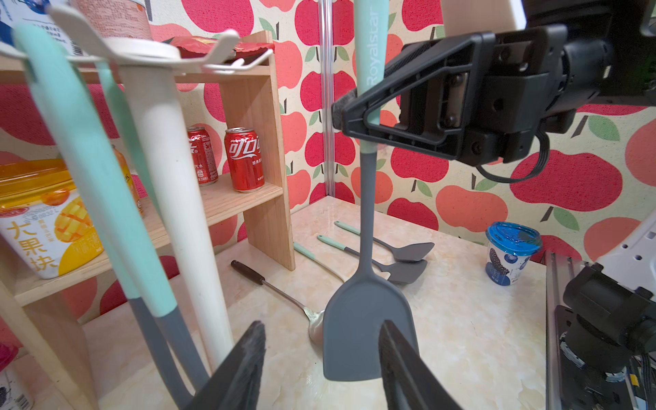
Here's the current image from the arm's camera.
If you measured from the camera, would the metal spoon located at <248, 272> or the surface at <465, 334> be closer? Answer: surface at <465, 334>
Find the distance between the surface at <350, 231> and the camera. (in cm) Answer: 73.1
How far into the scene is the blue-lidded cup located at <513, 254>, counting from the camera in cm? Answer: 47.0
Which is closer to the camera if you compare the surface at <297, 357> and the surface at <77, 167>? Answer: surface at <77, 167>
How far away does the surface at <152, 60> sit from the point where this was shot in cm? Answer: 8.5
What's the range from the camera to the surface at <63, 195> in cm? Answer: 25.3
